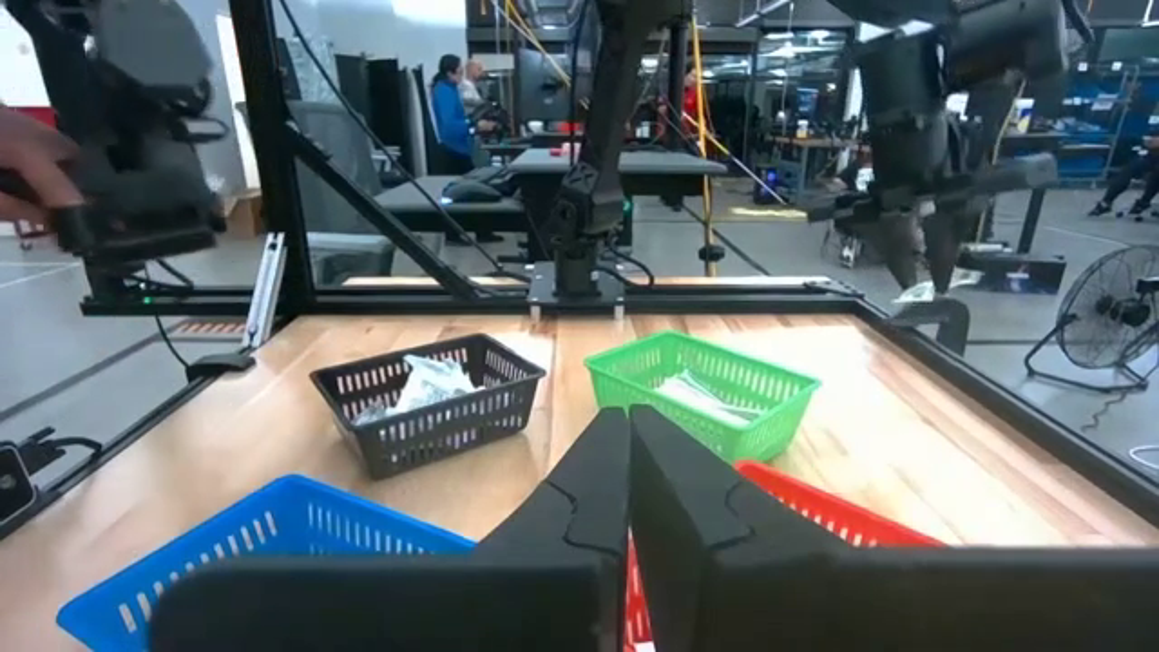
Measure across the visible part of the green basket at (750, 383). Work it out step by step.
Physical size ≈ 17.0 cm
Edge pixels: (588, 357), (796, 428)
Size in the image = √((796 - 588)² + (428 - 357)²) = 220 px
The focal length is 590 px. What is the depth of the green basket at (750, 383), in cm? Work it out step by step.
Distance = focal length × physical size / size in the image = 590 × 17.0 / 220 = 45.6 cm
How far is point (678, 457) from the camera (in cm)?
8.2
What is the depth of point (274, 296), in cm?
68.5
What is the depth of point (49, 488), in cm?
39.4
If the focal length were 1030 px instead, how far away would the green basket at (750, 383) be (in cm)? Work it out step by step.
Distance = focal length × physical size / size in the image = 1030 × 17.0 / 220 = 79.6 cm
